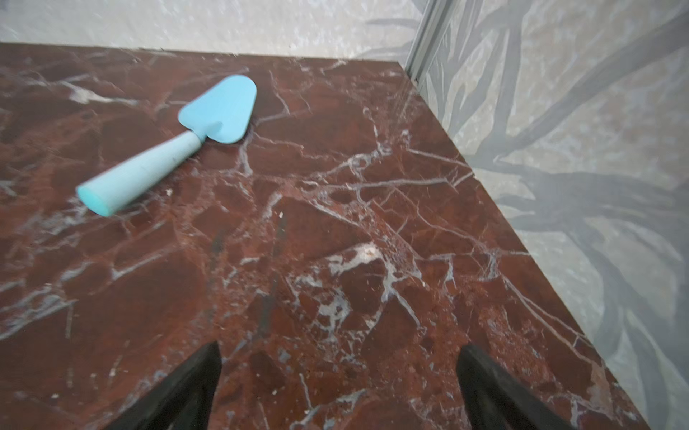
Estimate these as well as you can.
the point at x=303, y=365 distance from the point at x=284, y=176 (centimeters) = 16
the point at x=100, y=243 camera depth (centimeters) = 19
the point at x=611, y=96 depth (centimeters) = 23
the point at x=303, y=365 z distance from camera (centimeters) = 17
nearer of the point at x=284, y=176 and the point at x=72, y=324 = point at x=72, y=324
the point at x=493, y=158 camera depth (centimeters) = 35
